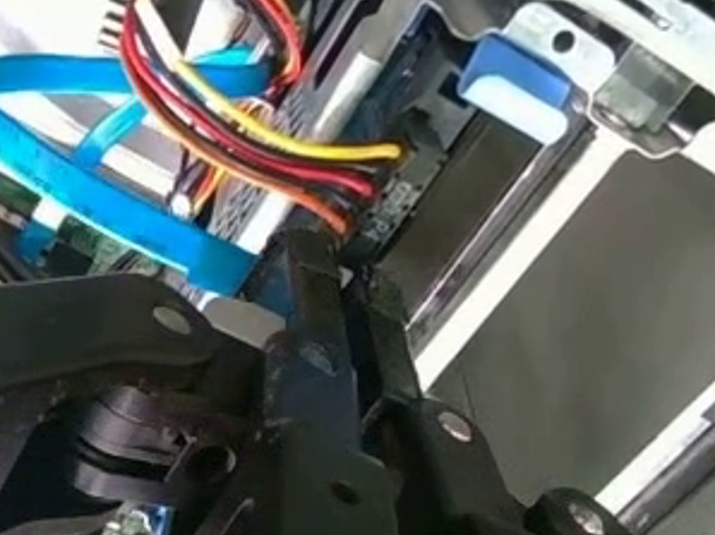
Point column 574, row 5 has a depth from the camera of 0.142 m.
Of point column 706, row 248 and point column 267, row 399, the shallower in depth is point column 267, row 399.
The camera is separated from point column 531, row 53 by 0.146 m.
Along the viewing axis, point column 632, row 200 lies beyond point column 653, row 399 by 0.047 m.
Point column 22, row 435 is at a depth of 0.091 m.
